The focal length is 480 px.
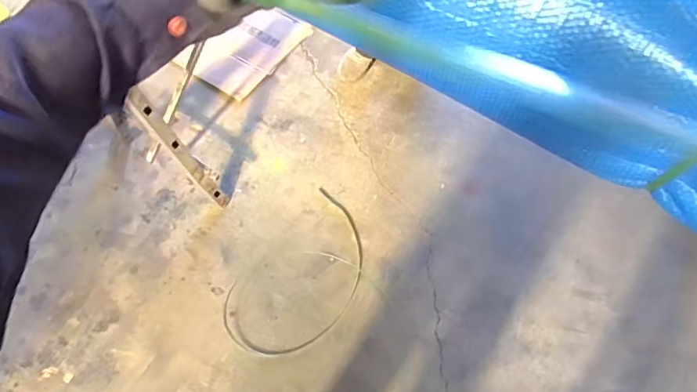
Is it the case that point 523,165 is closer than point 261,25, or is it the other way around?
point 523,165

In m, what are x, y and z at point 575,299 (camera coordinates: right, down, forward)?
(0.643, 0.292, 1.366)

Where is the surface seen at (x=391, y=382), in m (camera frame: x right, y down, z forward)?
(0.115, 0.494, 1.274)

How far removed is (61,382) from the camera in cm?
120.6

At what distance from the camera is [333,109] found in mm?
1618

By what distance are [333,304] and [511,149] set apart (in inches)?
27.75

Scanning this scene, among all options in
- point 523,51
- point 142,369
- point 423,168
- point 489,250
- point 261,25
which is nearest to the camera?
point 523,51

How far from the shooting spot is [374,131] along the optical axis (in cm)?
159.9

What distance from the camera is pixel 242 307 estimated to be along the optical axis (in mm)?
1319

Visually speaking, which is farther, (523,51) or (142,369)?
(142,369)

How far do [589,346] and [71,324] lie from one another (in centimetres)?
138.6

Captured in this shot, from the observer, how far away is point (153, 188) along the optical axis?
1.450 meters

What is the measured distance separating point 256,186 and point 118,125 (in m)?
0.422

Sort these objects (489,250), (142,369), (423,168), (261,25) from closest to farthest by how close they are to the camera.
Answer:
1. (142,369)
2. (489,250)
3. (423,168)
4. (261,25)

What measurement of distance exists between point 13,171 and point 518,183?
1318mm

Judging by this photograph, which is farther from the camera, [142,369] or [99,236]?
[99,236]

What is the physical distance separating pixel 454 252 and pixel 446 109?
514 mm

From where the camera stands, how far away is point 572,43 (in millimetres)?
695

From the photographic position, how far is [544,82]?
74.1 centimetres

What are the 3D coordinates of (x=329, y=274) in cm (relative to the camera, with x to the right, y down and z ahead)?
(-5.5, 22.3, 137.6)

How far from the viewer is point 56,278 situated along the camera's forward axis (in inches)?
55.11

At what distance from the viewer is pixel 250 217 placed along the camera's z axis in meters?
1.427

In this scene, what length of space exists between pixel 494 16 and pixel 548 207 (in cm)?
83.4
